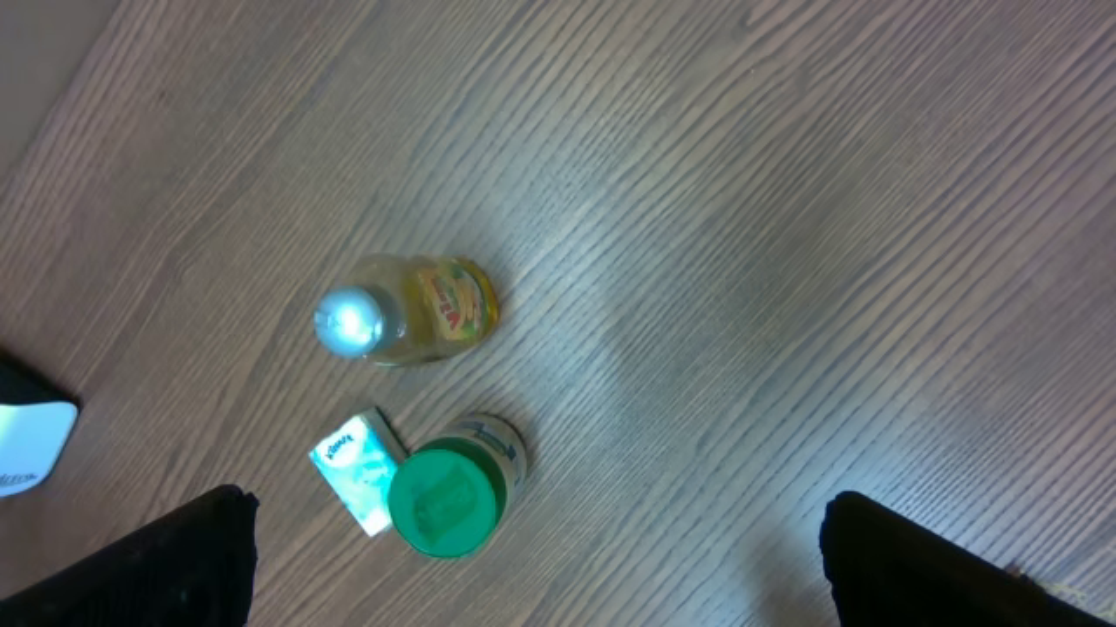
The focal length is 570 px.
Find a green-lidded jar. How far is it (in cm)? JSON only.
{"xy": [459, 479], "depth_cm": 32.1}
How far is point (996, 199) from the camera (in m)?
0.341
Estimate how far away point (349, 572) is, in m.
0.430
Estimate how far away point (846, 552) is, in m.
0.088
